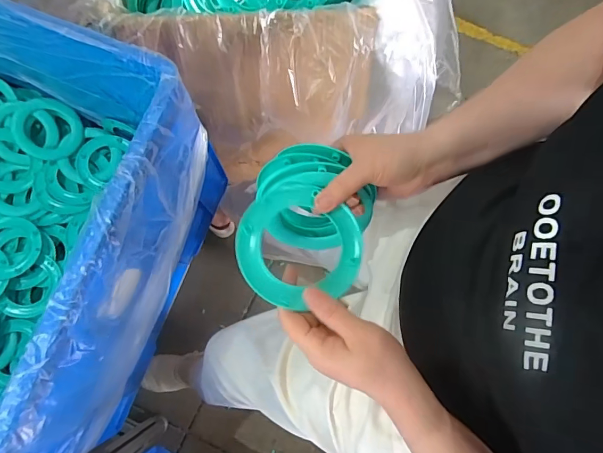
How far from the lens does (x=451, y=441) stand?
30.0 centimetres

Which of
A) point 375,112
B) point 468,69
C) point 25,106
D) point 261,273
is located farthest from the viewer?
point 468,69

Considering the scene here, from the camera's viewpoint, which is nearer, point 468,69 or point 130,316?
point 130,316

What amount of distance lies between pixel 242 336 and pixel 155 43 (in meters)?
0.419

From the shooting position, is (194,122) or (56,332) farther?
(194,122)

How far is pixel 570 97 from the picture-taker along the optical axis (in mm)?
349

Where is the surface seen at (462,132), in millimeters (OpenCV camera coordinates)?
(139, -81, 354)

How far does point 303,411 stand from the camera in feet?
1.605

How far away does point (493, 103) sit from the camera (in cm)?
34.8

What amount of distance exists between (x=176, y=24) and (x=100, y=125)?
301 millimetres

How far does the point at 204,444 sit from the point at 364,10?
3.289 ft

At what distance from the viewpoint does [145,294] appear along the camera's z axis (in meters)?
0.569

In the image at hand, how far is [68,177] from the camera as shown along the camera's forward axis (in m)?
0.730

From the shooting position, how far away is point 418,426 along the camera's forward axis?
0.306m

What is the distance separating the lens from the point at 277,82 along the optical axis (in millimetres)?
578

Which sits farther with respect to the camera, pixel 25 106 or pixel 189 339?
pixel 189 339

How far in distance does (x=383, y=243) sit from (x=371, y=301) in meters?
0.070

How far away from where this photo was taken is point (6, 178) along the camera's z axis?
717 mm

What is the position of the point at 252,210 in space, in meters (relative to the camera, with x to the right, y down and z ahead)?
(-0.043, -0.013, 0.358)

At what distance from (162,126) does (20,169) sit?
42.8 centimetres

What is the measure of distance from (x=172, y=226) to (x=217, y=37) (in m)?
0.263

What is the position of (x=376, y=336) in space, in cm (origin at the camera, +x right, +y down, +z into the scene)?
(5.9, 8.7, 32.2)

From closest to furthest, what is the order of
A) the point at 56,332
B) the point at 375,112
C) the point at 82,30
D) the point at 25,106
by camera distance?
the point at 56,332, the point at 82,30, the point at 375,112, the point at 25,106
